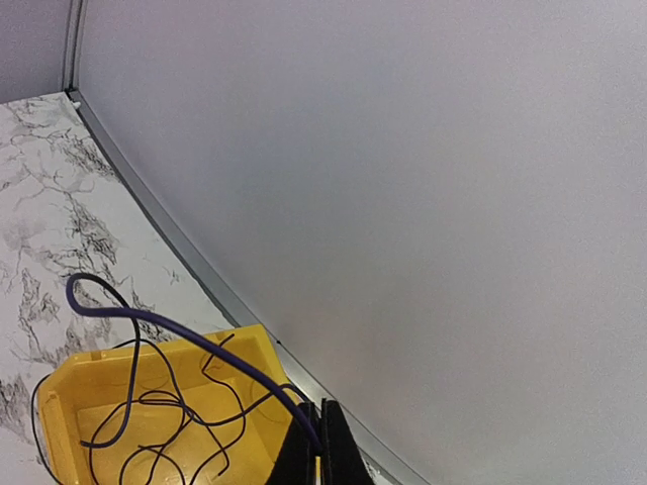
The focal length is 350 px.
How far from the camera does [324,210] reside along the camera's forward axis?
261 millimetres

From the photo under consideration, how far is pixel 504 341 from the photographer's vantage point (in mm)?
202

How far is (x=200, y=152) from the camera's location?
333mm

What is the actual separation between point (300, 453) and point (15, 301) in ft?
1.072

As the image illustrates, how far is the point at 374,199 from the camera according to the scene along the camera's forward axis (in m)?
0.232

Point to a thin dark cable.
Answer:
(182,330)

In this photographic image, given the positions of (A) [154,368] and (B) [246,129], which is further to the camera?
(B) [246,129]

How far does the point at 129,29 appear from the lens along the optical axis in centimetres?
36.0

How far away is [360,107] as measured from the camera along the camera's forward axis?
216 millimetres

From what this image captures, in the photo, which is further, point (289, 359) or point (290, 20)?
point (289, 359)

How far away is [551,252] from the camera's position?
0.556ft

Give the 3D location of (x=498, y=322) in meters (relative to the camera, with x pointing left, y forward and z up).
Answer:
(-0.120, 0.202, -0.054)

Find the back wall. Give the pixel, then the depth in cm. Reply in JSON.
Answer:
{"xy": [404, 202], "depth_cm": 21.9}

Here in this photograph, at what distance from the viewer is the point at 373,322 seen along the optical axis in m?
0.266

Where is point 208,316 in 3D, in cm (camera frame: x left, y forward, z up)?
(10.5, 32.9, -7.6)

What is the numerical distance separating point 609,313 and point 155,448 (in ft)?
1.070

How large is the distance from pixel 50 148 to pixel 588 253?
0.602 meters

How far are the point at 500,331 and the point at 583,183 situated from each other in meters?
0.109

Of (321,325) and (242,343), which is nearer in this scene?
(242,343)
